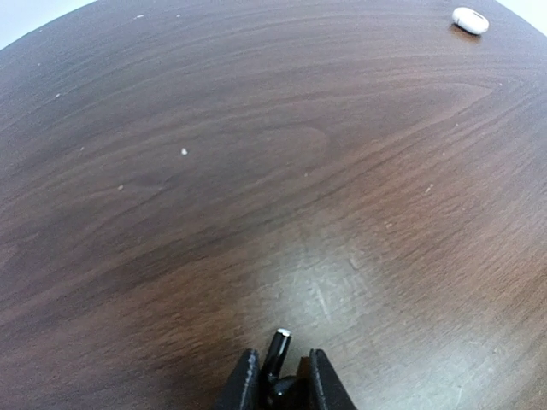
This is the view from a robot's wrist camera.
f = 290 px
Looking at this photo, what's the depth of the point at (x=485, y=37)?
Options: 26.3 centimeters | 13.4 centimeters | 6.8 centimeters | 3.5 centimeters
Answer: 26.3 centimeters
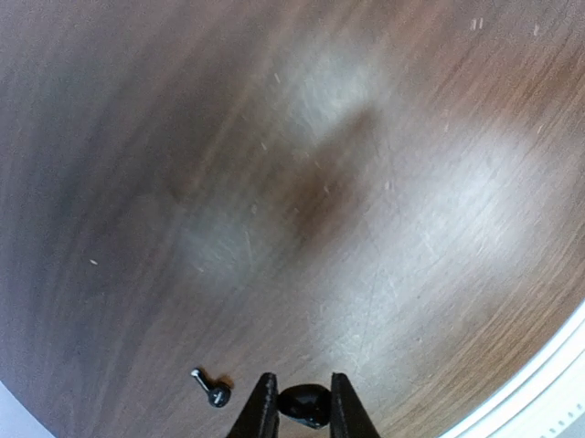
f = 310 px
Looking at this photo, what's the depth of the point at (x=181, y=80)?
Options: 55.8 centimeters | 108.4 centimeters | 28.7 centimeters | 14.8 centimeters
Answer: 14.8 centimeters
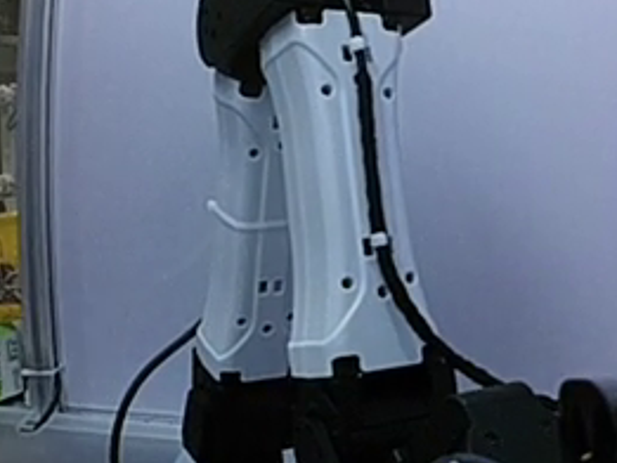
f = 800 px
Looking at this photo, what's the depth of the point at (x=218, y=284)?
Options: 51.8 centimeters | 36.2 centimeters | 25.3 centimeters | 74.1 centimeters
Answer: 51.8 centimeters
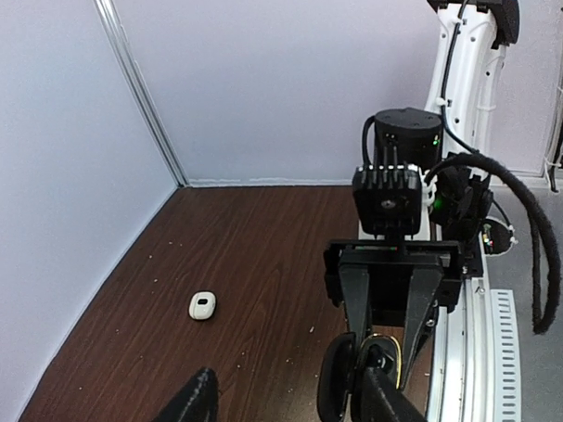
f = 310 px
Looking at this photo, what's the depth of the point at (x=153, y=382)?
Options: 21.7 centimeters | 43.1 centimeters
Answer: 43.1 centimeters
